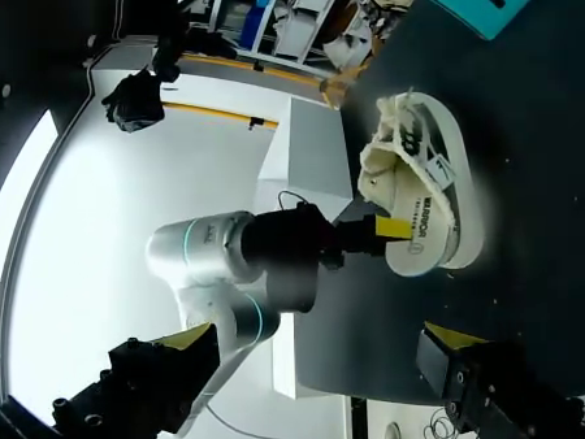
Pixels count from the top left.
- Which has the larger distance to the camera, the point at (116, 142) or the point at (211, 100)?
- Probably the point at (211, 100).
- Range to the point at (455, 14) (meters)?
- Maybe 0.2 m.
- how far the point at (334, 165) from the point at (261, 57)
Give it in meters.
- I'd say 2.1 m.
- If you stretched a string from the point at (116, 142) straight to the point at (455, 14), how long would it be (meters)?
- 2.2 m
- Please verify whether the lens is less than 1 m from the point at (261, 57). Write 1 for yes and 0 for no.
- 0
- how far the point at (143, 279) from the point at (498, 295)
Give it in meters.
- roughly 1.7 m
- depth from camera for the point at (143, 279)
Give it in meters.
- 1.5 m or so.
